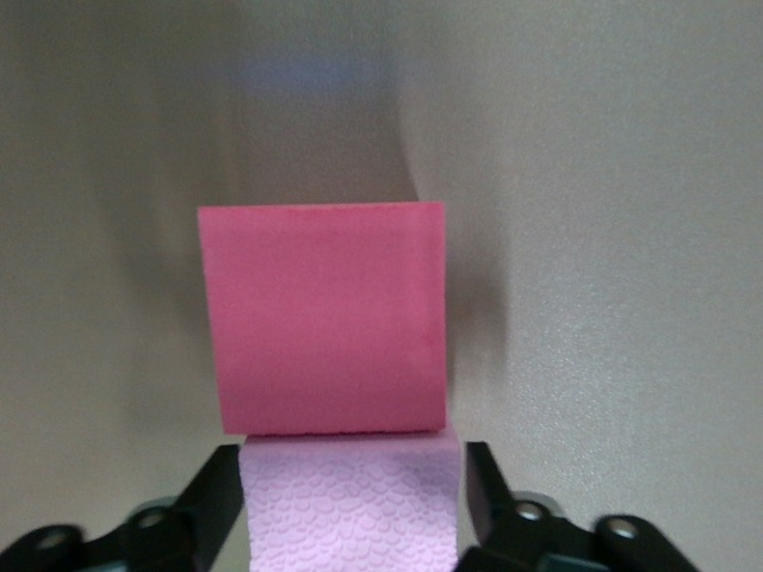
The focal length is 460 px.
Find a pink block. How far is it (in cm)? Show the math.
Position in the image: (327, 292)
Edge pixels: (211, 322), (443, 316)
Apparent size = √((443 - 211)² + (322 - 316)²) = 232 px
Real size ≈ 5.8 cm
Depth = focal length · real size / apparent size = 460 · 5.8 / 232 = 11.5 cm
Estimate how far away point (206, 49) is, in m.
0.166
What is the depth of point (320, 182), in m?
0.170
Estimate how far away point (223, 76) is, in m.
0.167
